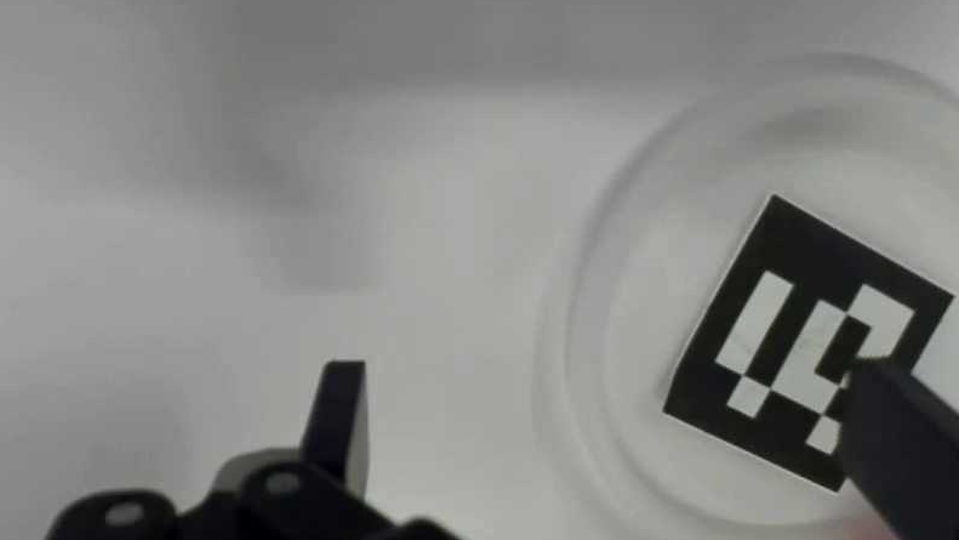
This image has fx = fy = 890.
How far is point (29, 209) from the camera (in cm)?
17.7
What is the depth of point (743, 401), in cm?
21.0
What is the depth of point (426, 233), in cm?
19.1
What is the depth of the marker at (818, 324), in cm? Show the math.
Actual size ≈ 5.6 cm
Edge pixels: (746, 452), (863, 245)
Apparent size = √((863 − 746)² + (452 − 245)²) = 238 px
Depth = focal length × actual size ÷ apparent size = 890 × 5.6 ÷ 238 = 20.9 cm
